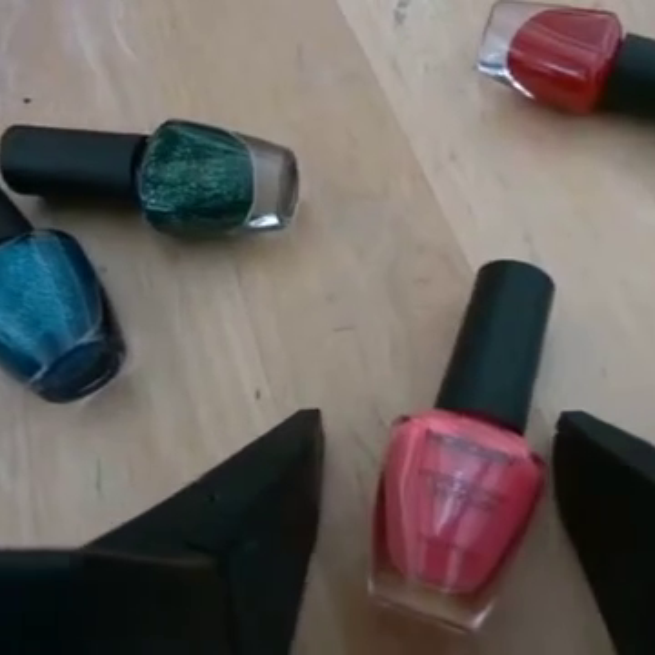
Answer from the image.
**As the camera sees it, on which side, right or left, is the green glitter bottle seen at (206, 179) free to be touched without a sideways swipe also catching the black cap seen at (490, 379)? Answer in JSON.**
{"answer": "left"}

**If one sentence says the red nail polish bottle seen at (461, 479) is not left of centre and another says the red nail polish bottle seen at (461, 479) is not right of centre, which sentence is correct, the first or the second? Answer in JSON.**
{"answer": "the first"}

**Assuming x increases rightward, does the red nail polish bottle seen at (461, 479) have a smaller x-coordinate than the image's centre pixel? Answer in JSON.**
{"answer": "no"}

**If a tool sweeps the blue glitter bottle seen at (24, 297) leftward in the camera image, does the blue glitter bottle seen at (24, 297) get closer to the green glitter bottle seen at (206, 179)? Answer in JSON.**
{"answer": "no"}

